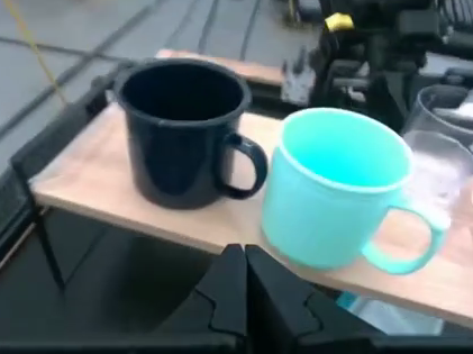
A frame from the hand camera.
Numbering the items starting from the image's right edge, which gets number 1, the navy mug at (181,128) or the turquoise mug at (337,185)?
A. the turquoise mug
B. the navy mug
-> A
Seen by the camera, which item is not farther right, the navy mug at (181,128) or the turquoise mug at (337,185)?
A. the turquoise mug
B. the navy mug
-> B
